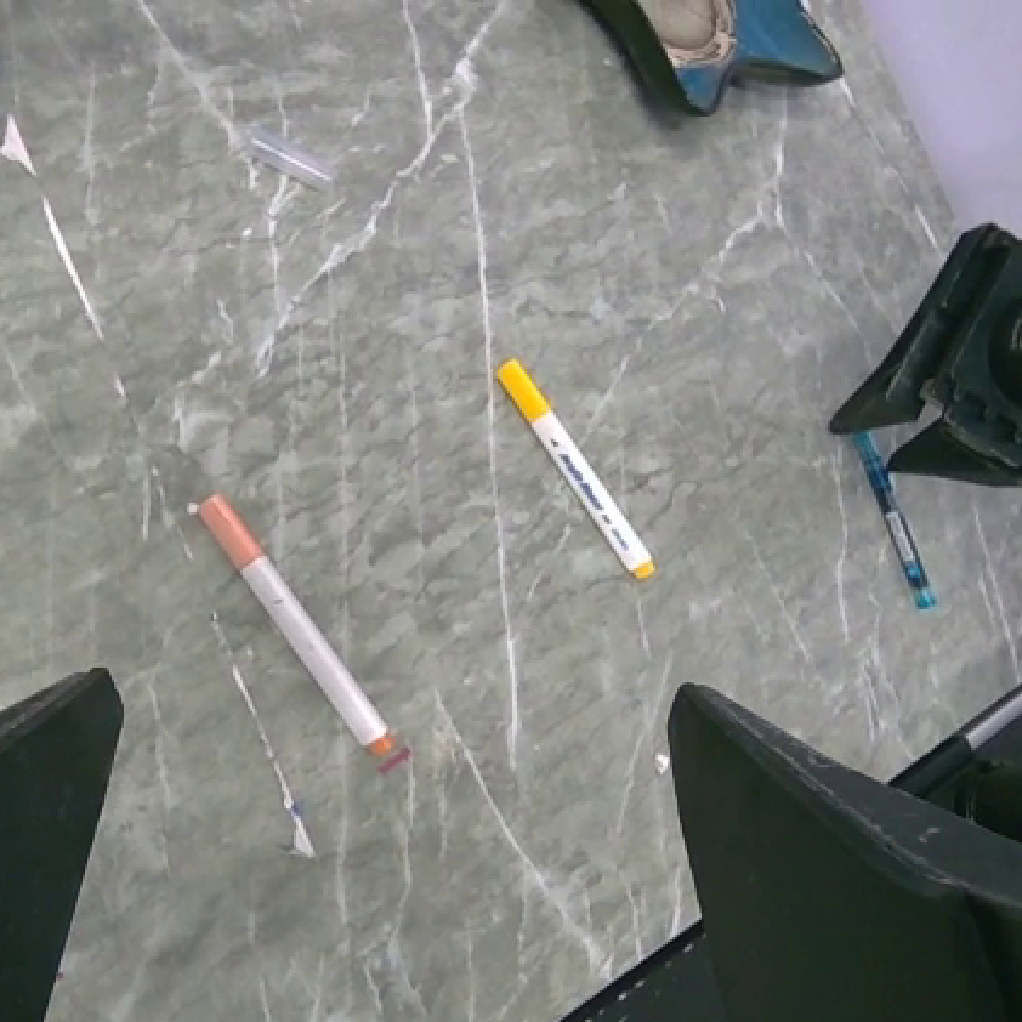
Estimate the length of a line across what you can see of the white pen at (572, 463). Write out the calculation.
Real size ≈ 12.2 cm
Endpoints: (506, 365), (648, 577)
Size in the image = √((648 − 506)² + (577 − 365)²) = 255 px
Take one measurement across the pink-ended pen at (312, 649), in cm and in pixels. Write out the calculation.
Real size ≈ 13.1 cm
Endpoints: (206, 499), (394, 764)
Size in the image = √((394 − 206)² + (764 − 499)²) = 325 px
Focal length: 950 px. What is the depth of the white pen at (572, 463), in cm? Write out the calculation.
Distance from the camera = focal length × real size ÷ size in the image = 950 × 12.2 ÷ 255 = 45.5 cm
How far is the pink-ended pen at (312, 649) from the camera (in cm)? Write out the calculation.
Distance from the camera = focal length × real size ÷ size in the image = 950 × 13.1 ÷ 325 = 38.3 cm
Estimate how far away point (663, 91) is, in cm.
51.9
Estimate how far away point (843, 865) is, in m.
0.086
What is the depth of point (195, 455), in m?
0.382
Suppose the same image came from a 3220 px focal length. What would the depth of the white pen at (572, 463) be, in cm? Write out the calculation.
Distance from the camera = focal length × real size ÷ size in the image = 3220 × 12.2 ÷ 255 = 154.1 cm
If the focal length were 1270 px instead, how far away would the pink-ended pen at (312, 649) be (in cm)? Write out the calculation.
Distance from the camera = focal length × real size ÷ size in the image = 1270 × 13.1 ÷ 325 = 51.2 cm
